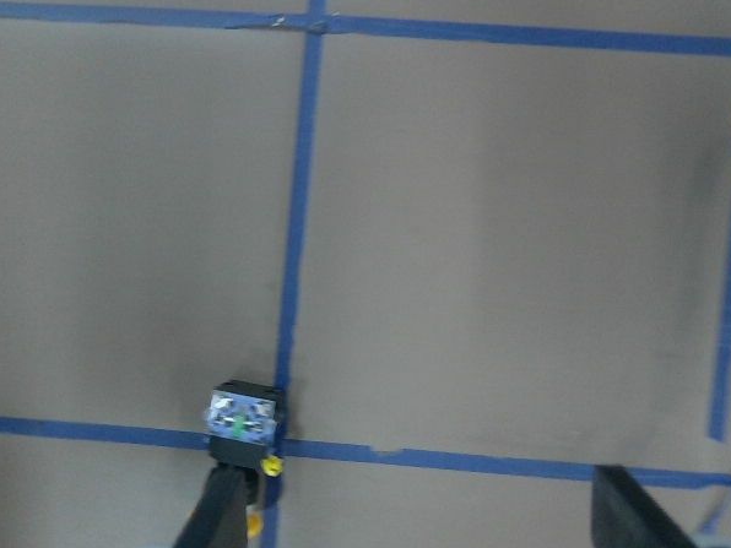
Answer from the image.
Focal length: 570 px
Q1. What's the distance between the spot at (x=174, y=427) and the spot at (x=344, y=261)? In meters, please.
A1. The distance is about 0.136 m.

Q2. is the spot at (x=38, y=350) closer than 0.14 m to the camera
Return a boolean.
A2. False

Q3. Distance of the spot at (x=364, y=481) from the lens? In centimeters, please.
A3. It's 32.1 cm away.

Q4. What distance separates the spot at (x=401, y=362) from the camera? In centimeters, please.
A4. Looks like 31.8 cm.

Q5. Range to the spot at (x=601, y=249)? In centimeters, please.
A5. About 31.0 cm.

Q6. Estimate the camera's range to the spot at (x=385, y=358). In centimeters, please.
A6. 31.8 cm, roughly.

